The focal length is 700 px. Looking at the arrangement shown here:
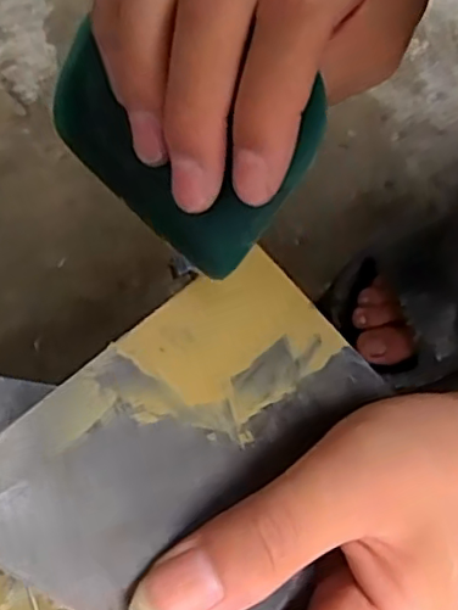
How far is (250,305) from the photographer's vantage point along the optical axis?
212 mm

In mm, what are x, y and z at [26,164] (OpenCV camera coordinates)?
(-172, -118, 612)

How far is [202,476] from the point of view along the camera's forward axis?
6.82 inches

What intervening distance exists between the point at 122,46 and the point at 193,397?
0.312ft

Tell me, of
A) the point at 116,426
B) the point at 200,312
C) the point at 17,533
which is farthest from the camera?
the point at 200,312

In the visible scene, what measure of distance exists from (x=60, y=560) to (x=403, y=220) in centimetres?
48.4

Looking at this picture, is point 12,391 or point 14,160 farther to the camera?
point 14,160

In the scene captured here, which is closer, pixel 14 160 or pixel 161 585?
pixel 161 585

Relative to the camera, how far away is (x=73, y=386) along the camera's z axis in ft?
0.551

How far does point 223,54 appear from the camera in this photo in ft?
0.571

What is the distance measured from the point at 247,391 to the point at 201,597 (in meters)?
0.063

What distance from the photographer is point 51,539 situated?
0.477 ft

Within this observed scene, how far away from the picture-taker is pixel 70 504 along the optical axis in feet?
0.497

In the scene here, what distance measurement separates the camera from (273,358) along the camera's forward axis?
207 millimetres

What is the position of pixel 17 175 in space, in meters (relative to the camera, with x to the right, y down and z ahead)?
(-0.179, -0.108, 0.609)

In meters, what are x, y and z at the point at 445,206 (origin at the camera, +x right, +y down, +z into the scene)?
(0.175, -0.079, 0.577)

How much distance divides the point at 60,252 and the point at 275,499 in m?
0.456

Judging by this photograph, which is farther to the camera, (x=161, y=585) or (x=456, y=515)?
(x=456, y=515)

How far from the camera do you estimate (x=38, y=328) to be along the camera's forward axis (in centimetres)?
56.4

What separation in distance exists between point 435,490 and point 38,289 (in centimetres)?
45.4

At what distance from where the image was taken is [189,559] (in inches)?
5.90

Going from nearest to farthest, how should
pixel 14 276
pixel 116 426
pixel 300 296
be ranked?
pixel 116 426 → pixel 300 296 → pixel 14 276

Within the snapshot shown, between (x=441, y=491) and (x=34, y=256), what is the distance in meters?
0.468
